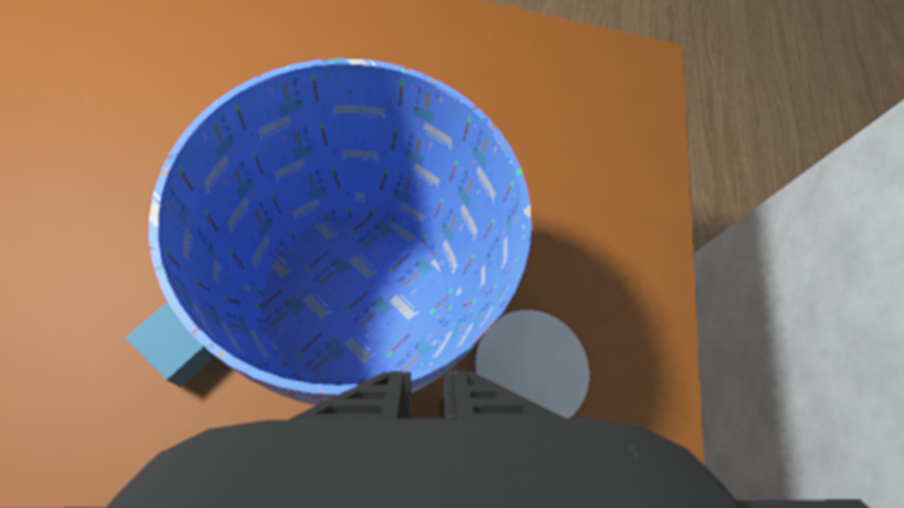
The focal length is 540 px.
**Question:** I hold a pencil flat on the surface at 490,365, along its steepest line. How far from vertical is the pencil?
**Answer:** roughly 90°

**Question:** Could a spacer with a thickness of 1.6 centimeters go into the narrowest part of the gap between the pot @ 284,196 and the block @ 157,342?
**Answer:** yep

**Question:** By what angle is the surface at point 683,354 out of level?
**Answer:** roughly 0°

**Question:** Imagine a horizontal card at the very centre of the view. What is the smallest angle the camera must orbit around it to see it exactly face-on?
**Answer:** roughly 24°

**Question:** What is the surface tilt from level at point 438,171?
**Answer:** roughly 83°

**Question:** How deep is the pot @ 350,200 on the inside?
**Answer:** roughly 18.0 centimeters

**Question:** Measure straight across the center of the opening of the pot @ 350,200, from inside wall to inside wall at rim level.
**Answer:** roughly 21.1 centimeters

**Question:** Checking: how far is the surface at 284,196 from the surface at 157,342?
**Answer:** roughly 14.8 centimeters

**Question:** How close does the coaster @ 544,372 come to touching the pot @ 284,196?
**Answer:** roughly 3.1 centimeters

